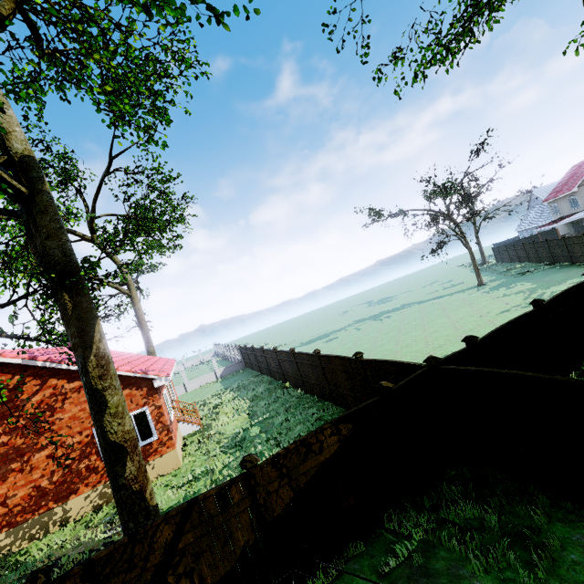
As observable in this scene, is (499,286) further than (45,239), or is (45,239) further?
(499,286)

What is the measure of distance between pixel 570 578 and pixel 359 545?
3.16 meters

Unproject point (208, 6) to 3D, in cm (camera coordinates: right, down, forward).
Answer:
(-189, -646, 662)

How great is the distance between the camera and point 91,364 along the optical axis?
7.26m

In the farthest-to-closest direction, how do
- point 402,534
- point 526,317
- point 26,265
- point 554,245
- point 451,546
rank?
point 554,245 → point 26,265 → point 526,317 → point 402,534 → point 451,546

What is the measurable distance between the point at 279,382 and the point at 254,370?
8.22 m

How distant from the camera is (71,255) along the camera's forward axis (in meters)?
7.45

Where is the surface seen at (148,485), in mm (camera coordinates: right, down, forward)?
(-3757, 5069, 7633)

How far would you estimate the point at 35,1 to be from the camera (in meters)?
3.98

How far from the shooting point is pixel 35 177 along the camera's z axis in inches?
295

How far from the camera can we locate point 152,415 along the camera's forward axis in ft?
39.9

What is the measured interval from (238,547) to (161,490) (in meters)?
7.67

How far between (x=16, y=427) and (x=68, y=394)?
1809 mm

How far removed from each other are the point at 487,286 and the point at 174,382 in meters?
39.3

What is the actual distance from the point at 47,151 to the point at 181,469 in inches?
1366

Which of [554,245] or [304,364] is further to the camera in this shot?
[554,245]

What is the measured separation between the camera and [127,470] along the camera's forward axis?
7.29m

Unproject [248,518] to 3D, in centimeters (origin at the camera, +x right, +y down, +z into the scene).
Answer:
(-75, 394, 507)

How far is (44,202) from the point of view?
743cm

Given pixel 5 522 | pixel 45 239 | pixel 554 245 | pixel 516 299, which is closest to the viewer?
pixel 45 239

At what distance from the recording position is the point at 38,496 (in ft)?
34.6

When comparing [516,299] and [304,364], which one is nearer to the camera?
[304,364]

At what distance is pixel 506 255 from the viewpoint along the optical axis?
40.8 meters
